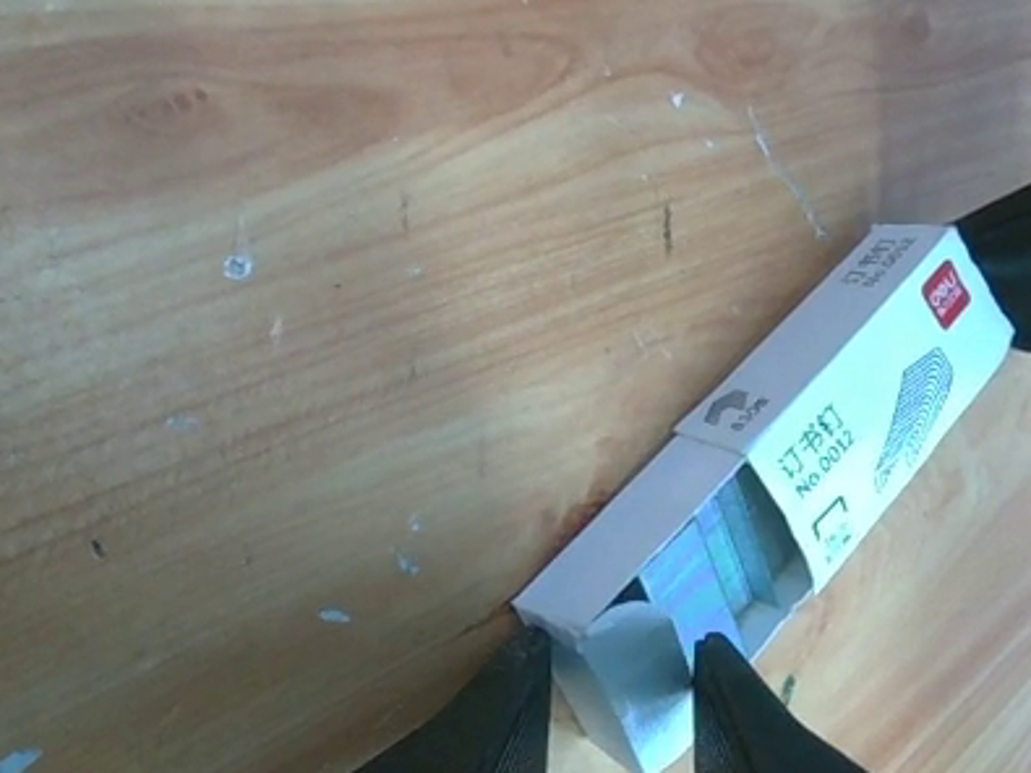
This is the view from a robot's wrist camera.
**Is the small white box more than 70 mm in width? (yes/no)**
no

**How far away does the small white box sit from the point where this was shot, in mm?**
156 mm

